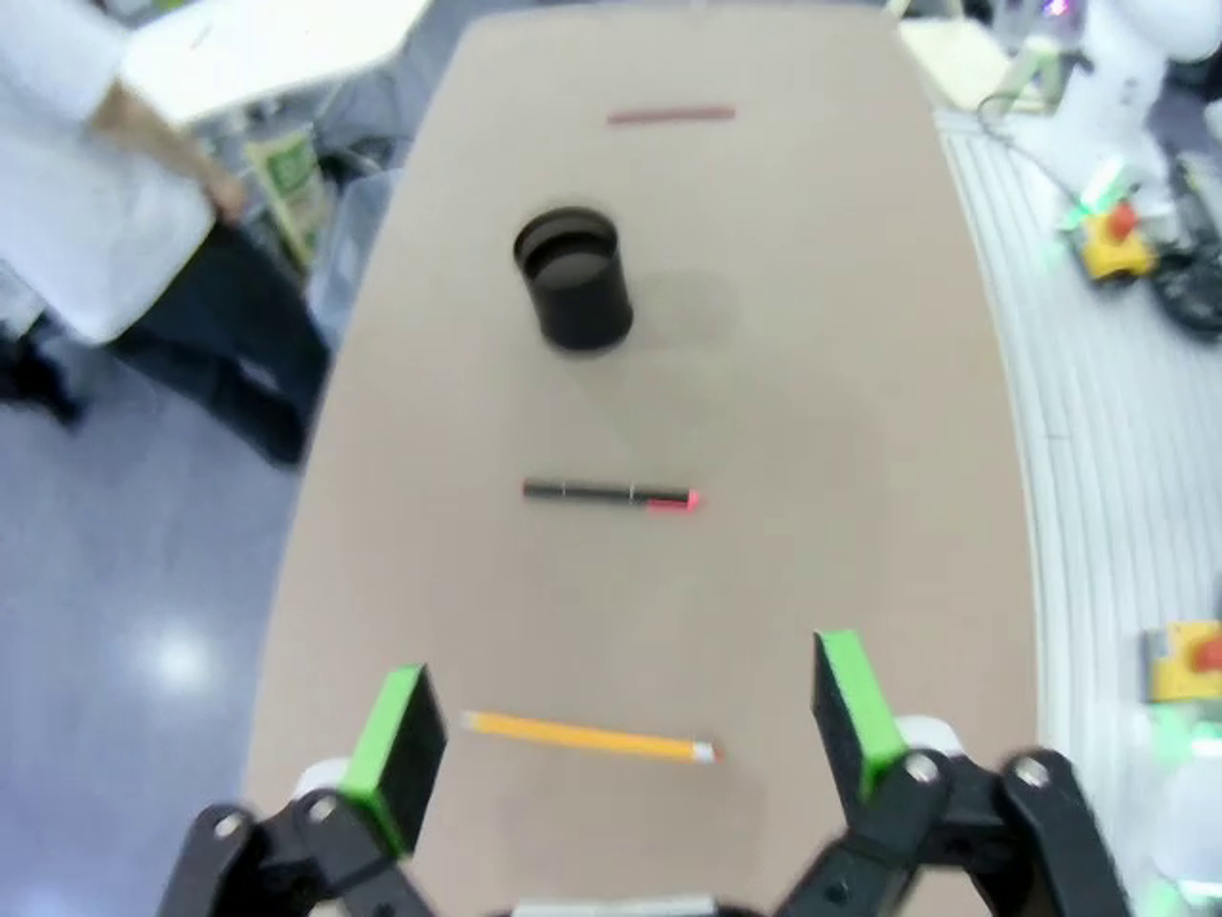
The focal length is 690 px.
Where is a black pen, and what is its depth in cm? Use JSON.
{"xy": [625, 495], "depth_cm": 51.8}
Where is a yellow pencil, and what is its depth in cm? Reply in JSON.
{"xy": [493, 725], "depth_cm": 46.4}
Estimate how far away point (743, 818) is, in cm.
42.3
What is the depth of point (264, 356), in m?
1.205
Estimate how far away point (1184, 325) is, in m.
0.639
